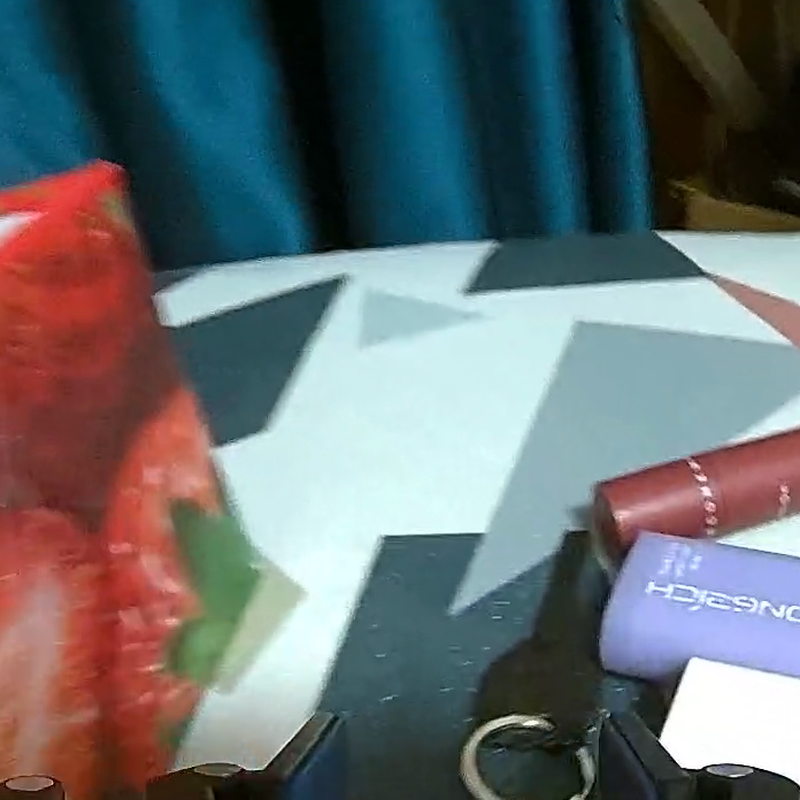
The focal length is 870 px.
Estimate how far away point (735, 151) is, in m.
0.788
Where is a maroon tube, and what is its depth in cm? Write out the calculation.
Pixel: (756, 485)
Opposite edges: (744, 442), (768, 524)
Size in the image = √((768 - 744)² + (524 - 442)²) = 85 px
Actual size ≈ 2.3 cm
Depth = focal length · actual size / size in the image = 870 · 2.3 / 85 = 23.5 cm
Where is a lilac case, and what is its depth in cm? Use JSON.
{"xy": [791, 629], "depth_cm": 18.0}
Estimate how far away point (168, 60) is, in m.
0.381
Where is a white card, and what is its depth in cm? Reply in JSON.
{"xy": [779, 744], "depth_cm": 15.6}
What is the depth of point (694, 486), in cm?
22.4
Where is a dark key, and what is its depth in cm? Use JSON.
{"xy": [555, 646], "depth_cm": 21.5}
